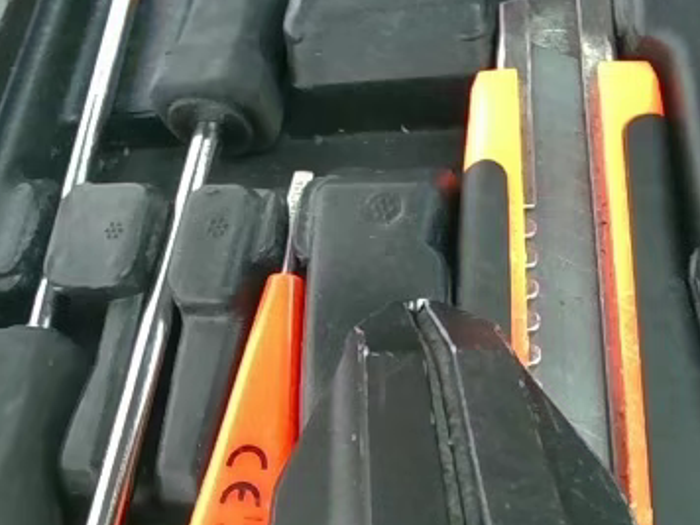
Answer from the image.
Q1. What's the depth to point x=101, y=488? Answer in a sentence.
A1. The z-distance from the camera to point x=101, y=488 is 10.9 cm.

Q2. Locate the orange tester screwdriver and estimate the distance from the camera (cm).
A2. x=240, y=486, 10.2 cm

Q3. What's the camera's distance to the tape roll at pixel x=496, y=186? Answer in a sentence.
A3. I don't see a tape roll.

